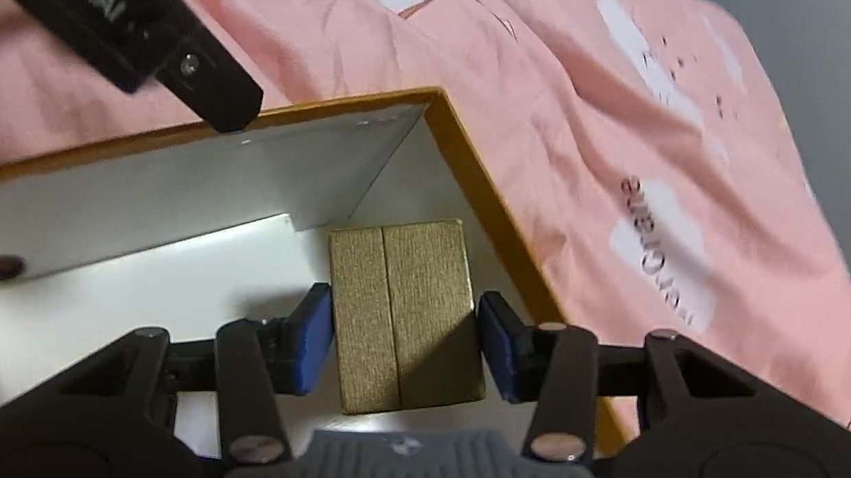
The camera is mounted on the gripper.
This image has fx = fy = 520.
Operator: I'd like the distance from the camera to the orange box at (465, 164). Measure in centimeters. Use a full sentence.
Robot: From the lens, the orange box at (465, 164) is about 18.8 cm away.
Operator: The gold box at (404, 320): how wide in centimeters? Use a full sentence.
Robot: Measured across, the gold box at (404, 320) comes to 3.5 cm.
Operator: The gold box at (404, 320) — depth in centimeters? Use a full sentence.
Robot: The range from the camera to the gold box at (404, 320) is 12.6 cm.
